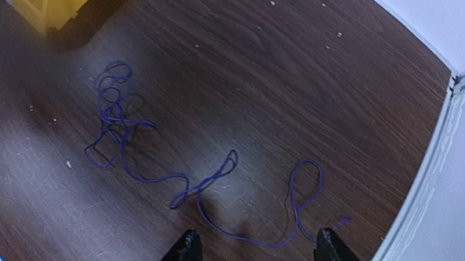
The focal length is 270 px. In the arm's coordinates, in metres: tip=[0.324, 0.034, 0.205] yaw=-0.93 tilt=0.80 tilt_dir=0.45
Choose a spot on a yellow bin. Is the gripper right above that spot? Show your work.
Yellow bin: pixel (51, 4)
Going straight down, the gripper lands at: (225, 216)
Gap right in the image ≈ -0.242 m
Gap up in the image ≈ 0.233 m
Image right, in the arm's axes = (cos(yaw), sin(yaw)) = (cos(-0.93), sin(-0.93)) = (0.598, -0.802)
Image up, in the arm's axes = (-sin(yaw), cos(yaw)) = (0.802, 0.598)
Move = gap right × image right + gap up × image up = -0.242 × (0.598, -0.802) + 0.233 × (0.802, 0.598) = (0.042, 0.333) m
Goal = tip + move = (0.324, 0.034) + (0.042, 0.333) = (0.366, 0.367) m
Distance to move = √(0.042² + 0.333²) = 0.336 m
Lined up (within 0.02 m)? 0.336 ≥ 0.02, so no
